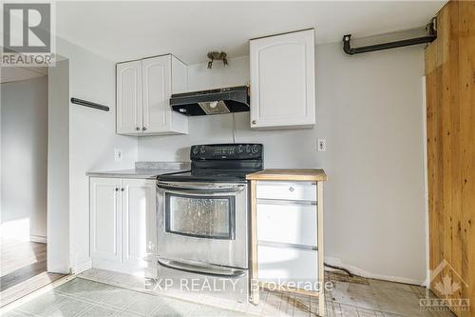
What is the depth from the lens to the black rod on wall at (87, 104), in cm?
222.7
